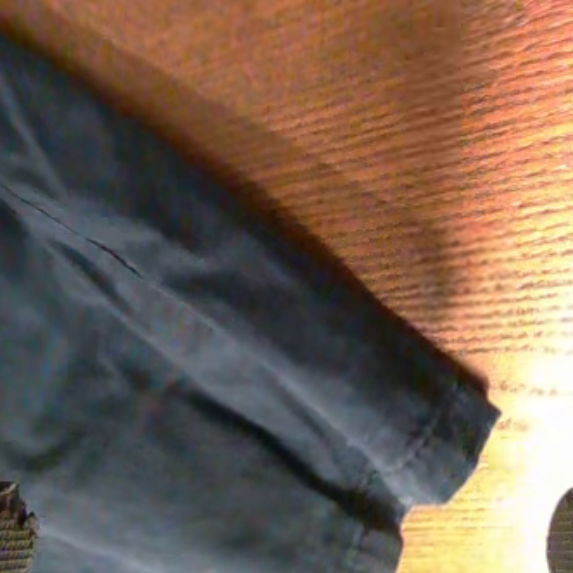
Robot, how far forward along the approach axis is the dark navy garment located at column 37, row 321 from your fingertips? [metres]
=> 0.058 m.
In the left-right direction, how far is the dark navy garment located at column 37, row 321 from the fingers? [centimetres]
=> Left: 6.6 cm.
